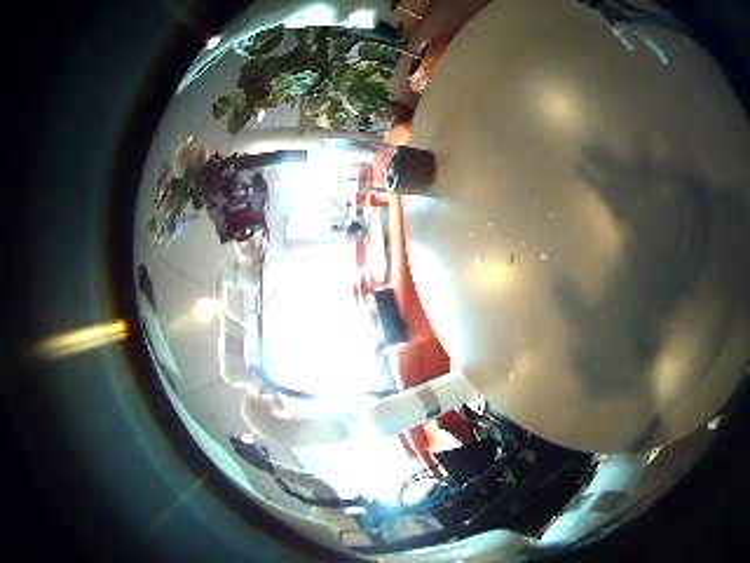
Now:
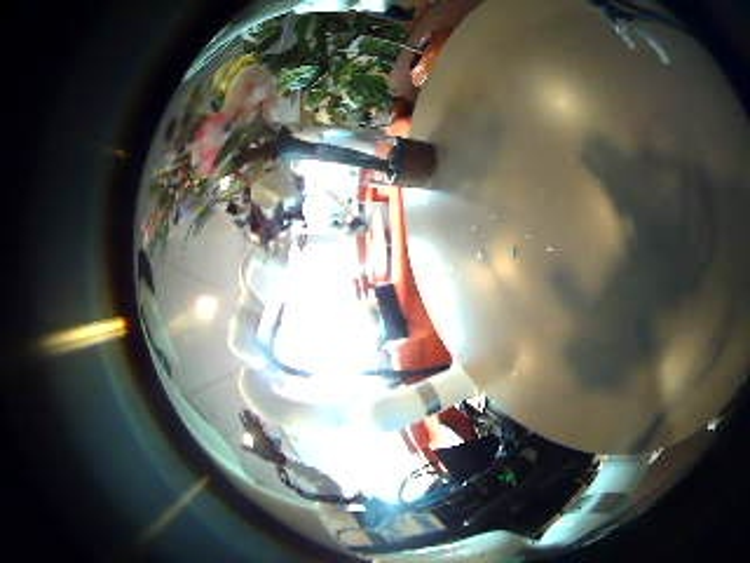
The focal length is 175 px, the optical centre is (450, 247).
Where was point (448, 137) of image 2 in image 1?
[448, 145]
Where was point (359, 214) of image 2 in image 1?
[358, 218]
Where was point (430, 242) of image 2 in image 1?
[429, 248]
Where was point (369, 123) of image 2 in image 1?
[368, 127]
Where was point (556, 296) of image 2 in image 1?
[554, 301]
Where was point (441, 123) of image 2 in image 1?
[441, 131]
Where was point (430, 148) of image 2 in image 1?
[429, 157]
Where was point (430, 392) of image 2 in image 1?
[429, 396]
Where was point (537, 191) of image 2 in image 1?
[535, 198]
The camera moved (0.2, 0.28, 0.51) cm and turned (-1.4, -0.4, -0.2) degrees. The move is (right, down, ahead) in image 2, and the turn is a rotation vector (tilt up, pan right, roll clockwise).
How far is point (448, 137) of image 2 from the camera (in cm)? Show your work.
In image 1: (448, 145)
Lens distortion: too large to triangulate
Estimated depth ≈ 32.7 cm
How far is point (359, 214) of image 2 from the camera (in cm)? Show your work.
In image 1: (358, 218)
Lens distortion: small
Corrected for the turn = (358, 218) rotated by (1.4, 0.4, 0.2) degrees = (359, 213)
Disparity in y = 213 - 214 = -1 px, too small to triangulate
Estimated depth ≈ 460.2 cm
